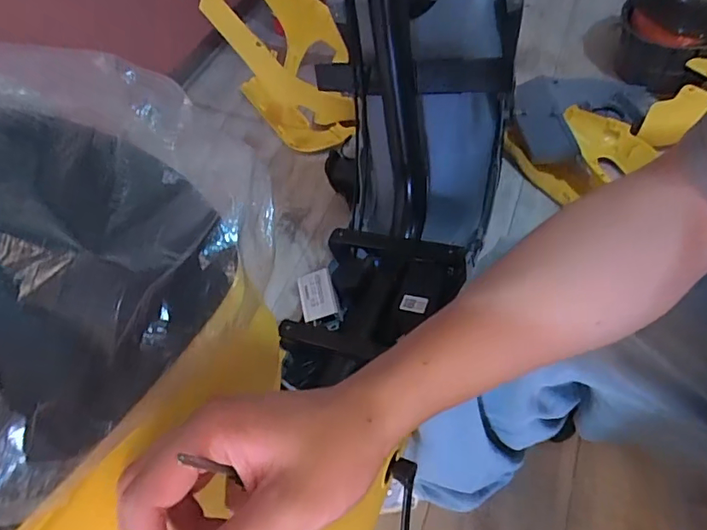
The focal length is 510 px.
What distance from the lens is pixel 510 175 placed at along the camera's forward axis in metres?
1.199

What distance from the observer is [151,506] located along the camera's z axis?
0.209m

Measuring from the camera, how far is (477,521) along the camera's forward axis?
0.762 metres

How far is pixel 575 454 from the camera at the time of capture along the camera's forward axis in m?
0.777

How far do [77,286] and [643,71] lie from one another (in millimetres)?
1441

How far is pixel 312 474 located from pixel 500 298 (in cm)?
14.1

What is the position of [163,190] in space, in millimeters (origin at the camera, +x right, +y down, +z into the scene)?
(-91, -36, 245)

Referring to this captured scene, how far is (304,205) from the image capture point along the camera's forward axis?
3.923 feet

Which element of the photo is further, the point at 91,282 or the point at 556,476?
the point at 556,476

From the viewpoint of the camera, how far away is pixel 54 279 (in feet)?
0.615

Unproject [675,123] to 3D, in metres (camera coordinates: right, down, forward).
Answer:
(0.724, -0.320, 1.158)

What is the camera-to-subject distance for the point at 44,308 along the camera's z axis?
0.625ft

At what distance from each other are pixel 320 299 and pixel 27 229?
586 mm

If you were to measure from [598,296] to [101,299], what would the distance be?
10.26 inches

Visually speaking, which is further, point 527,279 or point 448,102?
point 448,102

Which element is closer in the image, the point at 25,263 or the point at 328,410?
the point at 25,263

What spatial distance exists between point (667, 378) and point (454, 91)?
471mm

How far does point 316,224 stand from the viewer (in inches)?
47.53

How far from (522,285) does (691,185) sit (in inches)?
4.64

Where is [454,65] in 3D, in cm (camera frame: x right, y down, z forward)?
(13.2, -26.1, 67.2)

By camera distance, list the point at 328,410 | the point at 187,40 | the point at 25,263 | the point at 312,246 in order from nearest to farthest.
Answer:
the point at 25,263, the point at 328,410, the point at 312,246, the point at 187,40

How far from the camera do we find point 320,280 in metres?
0.783

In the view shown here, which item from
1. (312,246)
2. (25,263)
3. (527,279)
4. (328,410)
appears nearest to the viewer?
(25,263)
